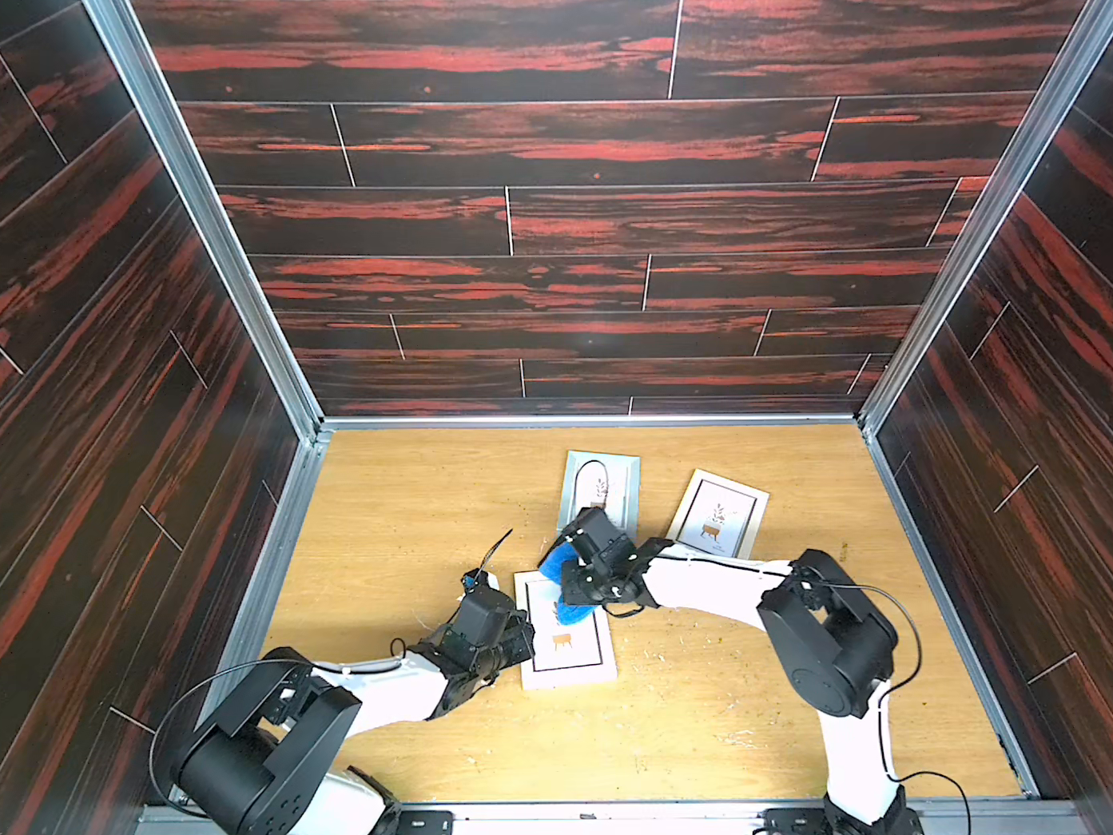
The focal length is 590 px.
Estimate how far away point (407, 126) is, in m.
0.809
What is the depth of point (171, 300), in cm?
83.5
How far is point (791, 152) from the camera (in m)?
0.835
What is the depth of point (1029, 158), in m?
0.827
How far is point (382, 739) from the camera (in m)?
0.834
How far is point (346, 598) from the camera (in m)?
0.979
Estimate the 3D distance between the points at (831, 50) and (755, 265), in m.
0.298
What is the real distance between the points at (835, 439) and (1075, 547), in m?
0.493
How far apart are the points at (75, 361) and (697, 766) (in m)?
0.926
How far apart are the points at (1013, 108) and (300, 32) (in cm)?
95.1
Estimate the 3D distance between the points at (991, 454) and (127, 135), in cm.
129.6
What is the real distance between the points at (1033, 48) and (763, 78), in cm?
34.8
